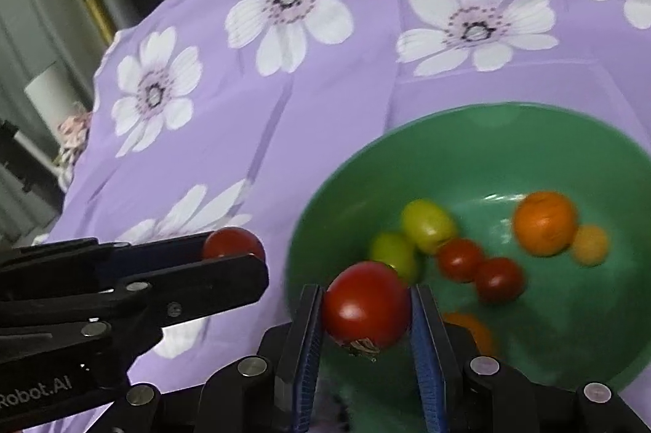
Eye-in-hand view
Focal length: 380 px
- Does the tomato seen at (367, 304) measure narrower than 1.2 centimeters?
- no
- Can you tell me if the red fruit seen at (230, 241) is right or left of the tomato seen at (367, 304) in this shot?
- left
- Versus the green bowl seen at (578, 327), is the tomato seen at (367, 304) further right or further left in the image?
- left
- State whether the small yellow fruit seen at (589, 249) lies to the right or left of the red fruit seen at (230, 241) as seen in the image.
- right
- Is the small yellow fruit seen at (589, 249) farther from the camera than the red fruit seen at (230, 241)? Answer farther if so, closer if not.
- farther
